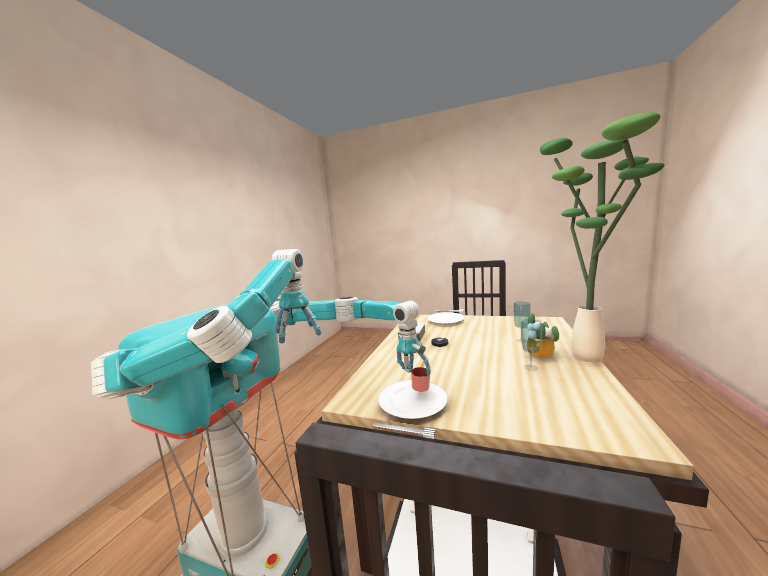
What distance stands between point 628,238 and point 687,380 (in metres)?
1.431

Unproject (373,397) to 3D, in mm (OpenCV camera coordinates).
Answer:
(-39, 404, 1052)

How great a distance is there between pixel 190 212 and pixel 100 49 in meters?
0.954

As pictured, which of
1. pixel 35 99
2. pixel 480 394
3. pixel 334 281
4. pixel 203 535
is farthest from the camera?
pixel 334 281

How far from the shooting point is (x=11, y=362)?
130.2 cm

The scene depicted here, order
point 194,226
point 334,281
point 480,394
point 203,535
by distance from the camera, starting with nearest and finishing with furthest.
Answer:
point 480,394 → point 203,535 → point 194,226 → point 334,281

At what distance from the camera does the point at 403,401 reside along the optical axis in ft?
3.292

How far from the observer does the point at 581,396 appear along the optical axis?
96.0 cm

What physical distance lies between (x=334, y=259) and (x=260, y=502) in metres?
3.281

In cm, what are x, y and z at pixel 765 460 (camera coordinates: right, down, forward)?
(203.4, 92.0, 151.9)

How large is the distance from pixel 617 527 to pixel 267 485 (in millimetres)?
1835

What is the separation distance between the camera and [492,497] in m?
0.304

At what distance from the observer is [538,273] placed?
129.95 inches

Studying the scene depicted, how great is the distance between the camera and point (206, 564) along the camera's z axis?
1022 millimetres

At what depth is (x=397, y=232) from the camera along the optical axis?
3.743 meters

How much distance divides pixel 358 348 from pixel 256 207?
192.6 cm

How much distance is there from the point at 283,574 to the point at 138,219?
202.3 cm

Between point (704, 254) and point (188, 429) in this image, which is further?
point (704, 254)

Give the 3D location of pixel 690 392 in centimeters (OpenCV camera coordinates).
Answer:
(230.2, 78.5, 213.9)

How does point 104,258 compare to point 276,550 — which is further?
point 104,258

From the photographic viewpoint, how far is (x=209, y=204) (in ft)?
7.407

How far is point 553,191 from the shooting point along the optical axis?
3.097m

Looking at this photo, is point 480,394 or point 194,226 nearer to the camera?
point 480,394
